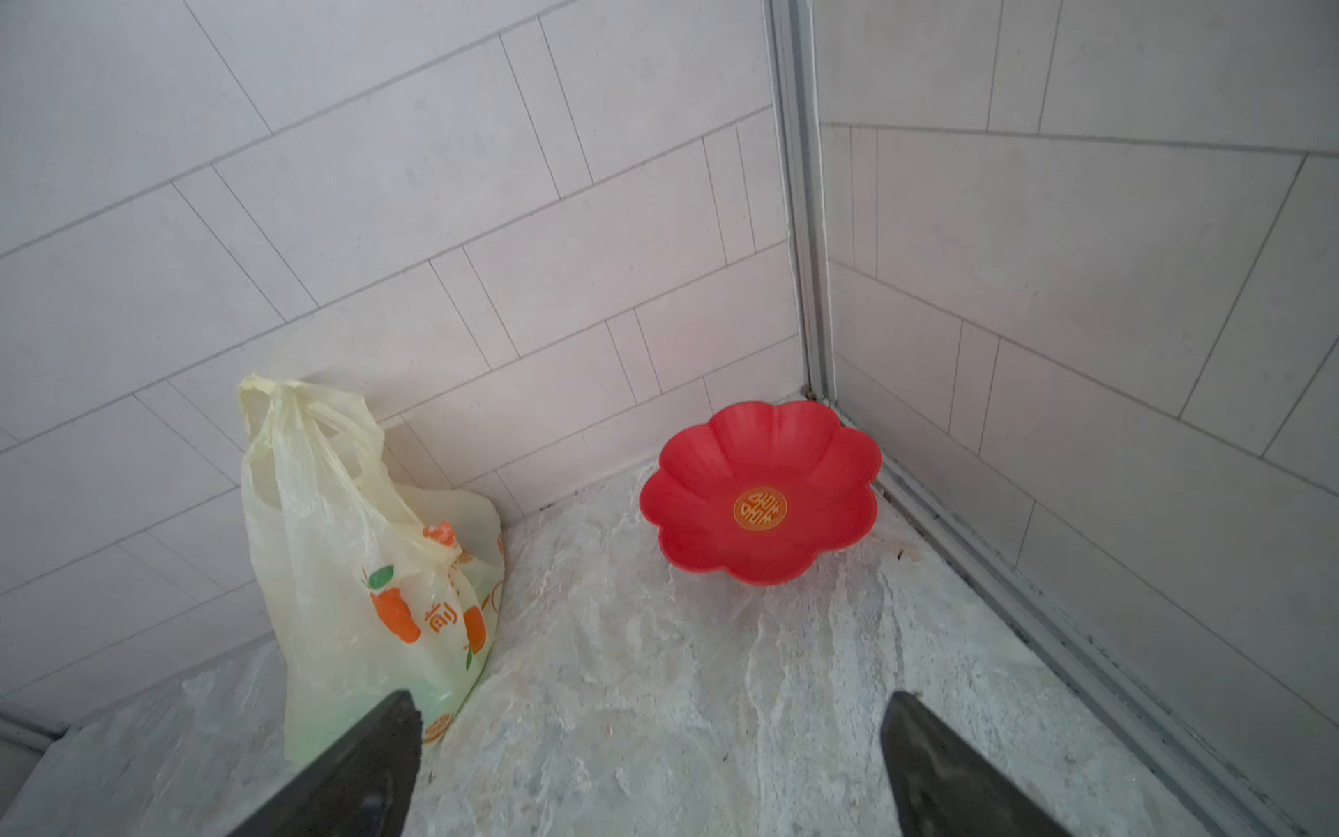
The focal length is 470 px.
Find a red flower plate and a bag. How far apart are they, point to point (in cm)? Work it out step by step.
Red flower plate: at (760, 495), depth: about 54.7 cm
Bag: at (379, 559), depth: about 43.1 cm
Difference in the image plane: about 37.9 cm
Depth difference = 54.7 - 43.1 = 11.6 cm
Total distance = sqrt(difference in the image plane^2 + depth difference^2) = sqrt(37.9^2 + 11.6^2) = 39.6 cm
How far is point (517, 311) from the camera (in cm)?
53.6
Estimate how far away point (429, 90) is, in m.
0.424
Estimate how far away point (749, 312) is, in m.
0.609
